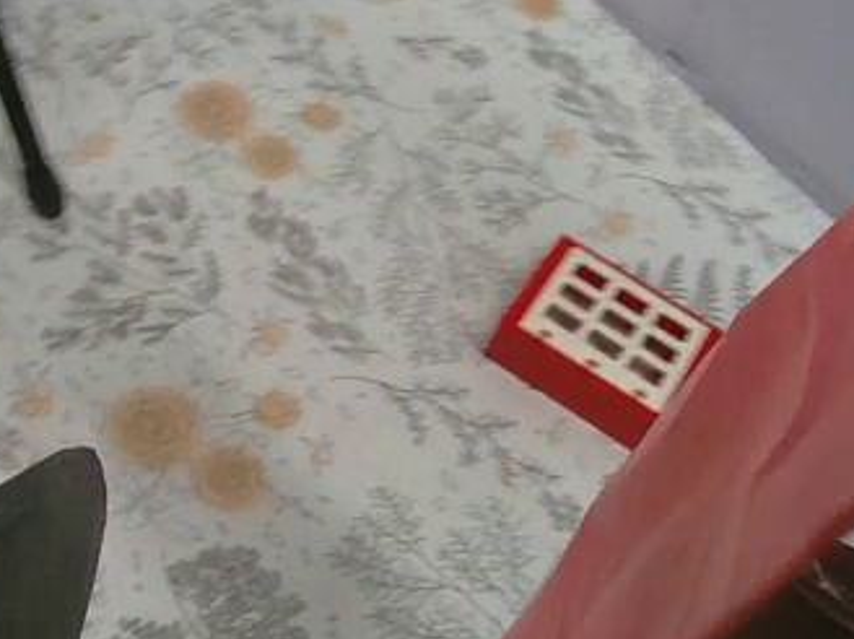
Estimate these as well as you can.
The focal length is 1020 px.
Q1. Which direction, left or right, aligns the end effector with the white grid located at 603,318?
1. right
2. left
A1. 1

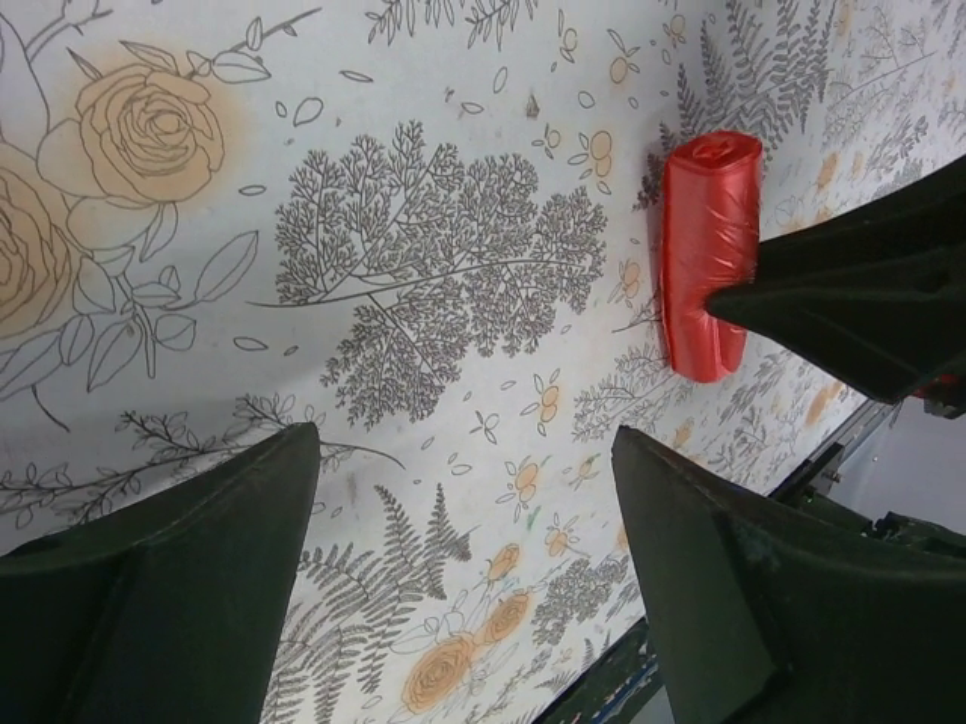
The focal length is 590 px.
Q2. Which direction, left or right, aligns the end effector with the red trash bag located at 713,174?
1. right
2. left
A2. 1

